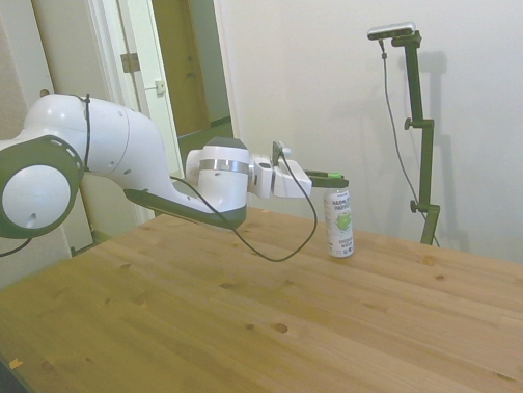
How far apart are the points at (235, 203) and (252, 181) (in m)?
0.112
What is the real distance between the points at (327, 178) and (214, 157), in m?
0.266
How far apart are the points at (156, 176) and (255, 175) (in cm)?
25.9
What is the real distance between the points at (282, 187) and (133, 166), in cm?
31.0
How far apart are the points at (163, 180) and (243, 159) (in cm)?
17.4
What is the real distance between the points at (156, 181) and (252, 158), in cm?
27.0
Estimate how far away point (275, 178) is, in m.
0.818
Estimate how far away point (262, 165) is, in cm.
83.4
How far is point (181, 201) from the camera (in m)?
0.687
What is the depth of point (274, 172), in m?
0.826
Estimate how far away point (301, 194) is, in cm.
81.3
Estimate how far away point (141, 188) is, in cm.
63.6
